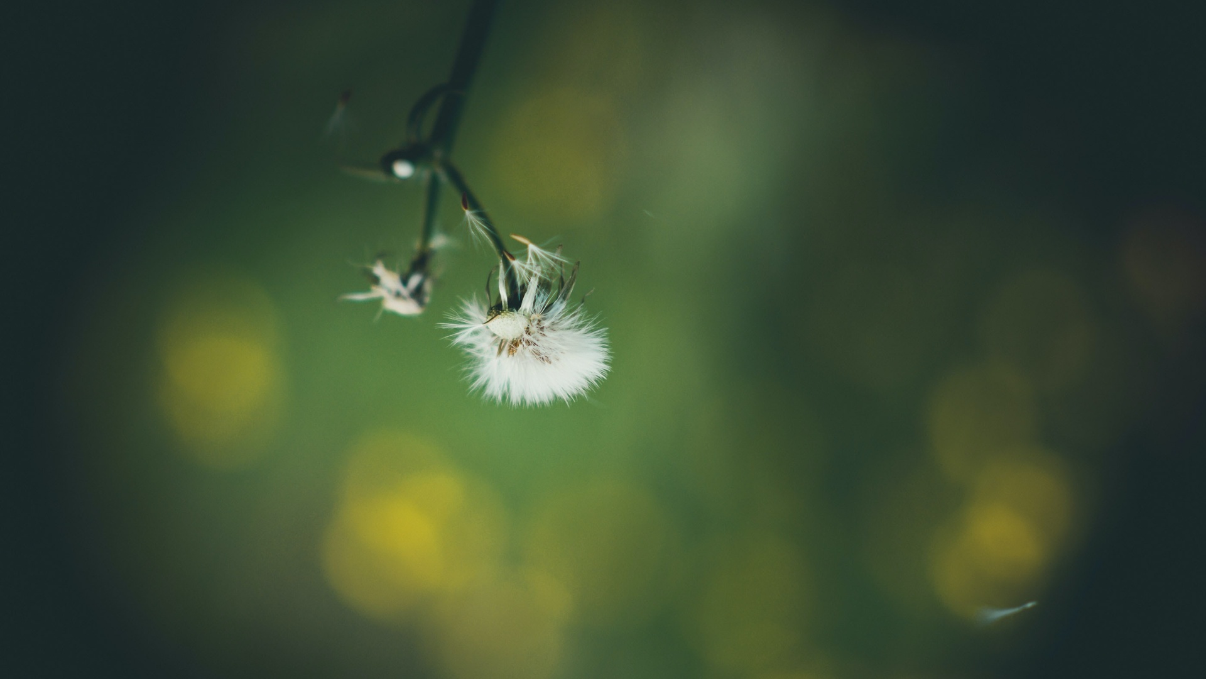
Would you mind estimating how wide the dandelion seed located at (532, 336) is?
0.018 metres.
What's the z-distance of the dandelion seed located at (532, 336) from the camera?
0.068 metres.
